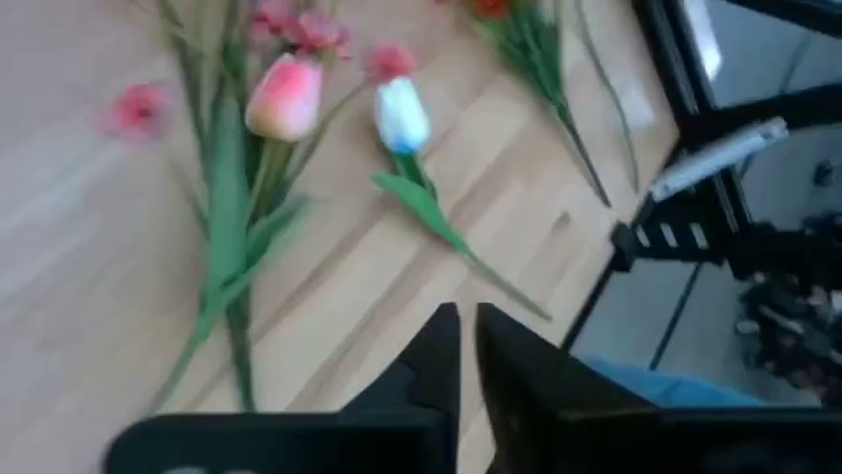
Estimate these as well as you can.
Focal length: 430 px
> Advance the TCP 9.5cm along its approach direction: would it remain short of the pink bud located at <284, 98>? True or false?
true
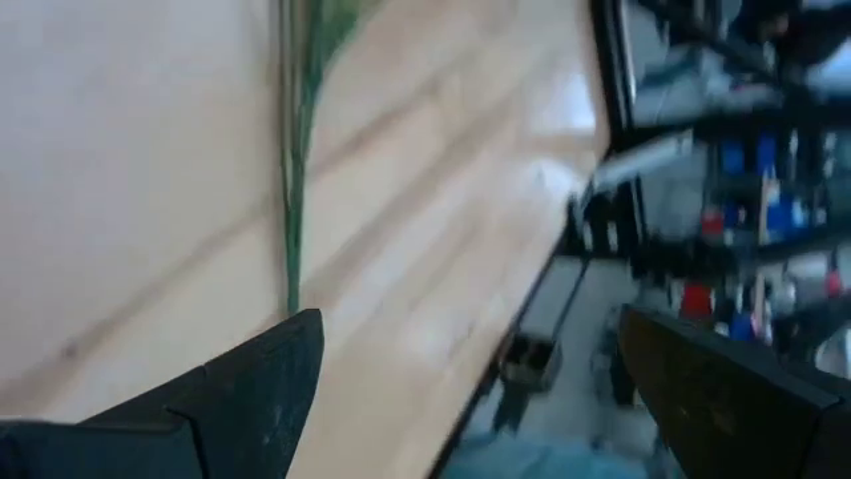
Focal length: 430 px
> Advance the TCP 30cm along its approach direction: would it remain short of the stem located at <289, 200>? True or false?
false
